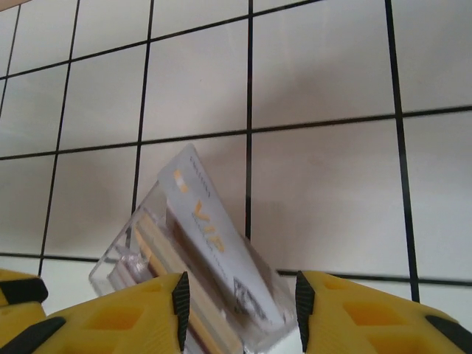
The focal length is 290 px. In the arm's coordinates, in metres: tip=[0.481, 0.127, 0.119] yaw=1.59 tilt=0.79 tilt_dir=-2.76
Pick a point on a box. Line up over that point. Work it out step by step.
Box: at (141, 258)
Going straight down, the gripper lands at: (268, 280)
Gap right in the image ≈ -0.077 m
Gap up in the image ≈ 0.010 m
Image right, in the arm's axes = (cos(yaw), sin(yaw)) = (cos(1.59), sin(1.59)) = (-0.019, 1.000)
Image up, in the arm's axes = (-sin(yaw), cos(yaw)) = (-1.000, -0.019)
Move = gap right · image right + gap up · image up = -0.077 · (-0.019, 1.000) + 0.010 · (-1.000, -0.019) = (-0.009, -0.077) m
Target = tip + move = (0.481, 0.127) + (-0.009, -0.077) = (0.472, 0.050) m
Distance to move = √((-0.009)² + (-0.077)²) = 0.078 m
Lined up before the move (within 0.02 m)? 0.078 ≥ 0.02, so no
